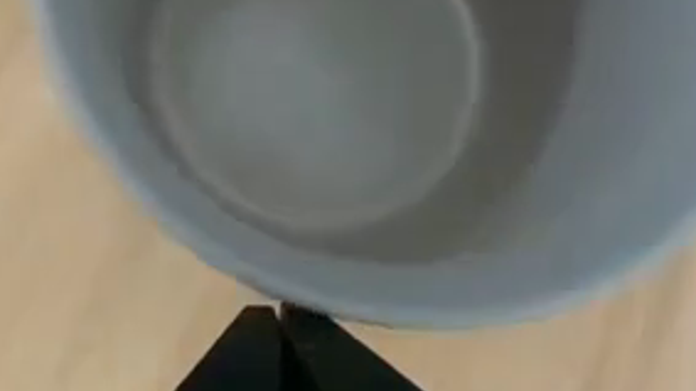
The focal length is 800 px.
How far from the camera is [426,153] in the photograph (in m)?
0.170

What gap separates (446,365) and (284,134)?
0.072 meters

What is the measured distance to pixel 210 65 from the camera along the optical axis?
16.2 centimetres

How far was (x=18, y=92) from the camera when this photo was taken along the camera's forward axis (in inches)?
7.12

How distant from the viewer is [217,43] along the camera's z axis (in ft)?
0.532

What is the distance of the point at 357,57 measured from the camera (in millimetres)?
168

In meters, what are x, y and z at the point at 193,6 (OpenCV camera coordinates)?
(-0.032, -0.039, 0.161)

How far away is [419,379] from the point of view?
195 millimetres

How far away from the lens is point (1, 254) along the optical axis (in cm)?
17.8

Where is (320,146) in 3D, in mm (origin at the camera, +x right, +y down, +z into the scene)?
(-6, -10, 165)

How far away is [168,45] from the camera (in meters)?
0.160

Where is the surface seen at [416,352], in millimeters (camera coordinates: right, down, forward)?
(15, 38, 195)

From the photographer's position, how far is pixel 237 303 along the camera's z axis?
189 millimetres
